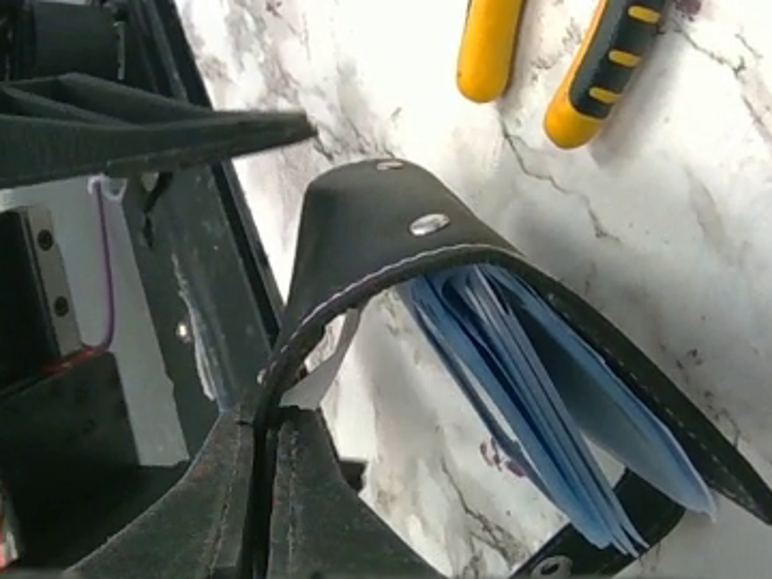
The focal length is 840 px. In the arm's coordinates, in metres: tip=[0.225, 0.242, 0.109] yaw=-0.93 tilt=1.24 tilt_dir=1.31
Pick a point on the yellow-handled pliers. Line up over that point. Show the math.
Yellow-handled pliers: pixel (485, 63)
Where the gripper would land: (654, 385)
Offset right in the image ~ -0.043 m
Offset up in the image ~ 0.083 m
Image right, in the arm's axes = (cos(yaw), sin(yaw)) = (cos(-0.93), sin(-0.93)) = (0.598, -0.802)
Image up, in the arm's axes = (-sin(yaw), cos(yaw)) = (0.802, 0.598)
Move = offset right * image right + offset up * image up = -0.043 * (0.598, -0.802) + 0.083 * (0.802, 0.598) = (0.041, 0.084) m
Goal = tip + move = (0.225, 0.242) + (0.041, 0.084) = (0.266, 0.326) m
Length of the move = sqrt(0.041**2 + 0.084**2) = 0.093 m
Lined up to begin with (within 0.02 m)? 0.093 >= 0.02, so no
